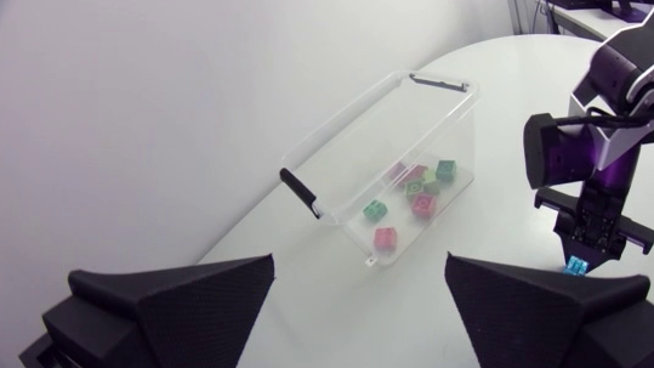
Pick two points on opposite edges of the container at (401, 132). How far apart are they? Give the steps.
Physical size ≈ 23.1 cm
Opposite edges: (349, 105), (448, 204)
Apparent size = sqrt((448 - 349)^2 + (204 - 105)^2) = 140 px
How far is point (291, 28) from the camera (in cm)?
56.8
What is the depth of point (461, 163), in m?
0.410
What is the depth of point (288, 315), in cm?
42.6
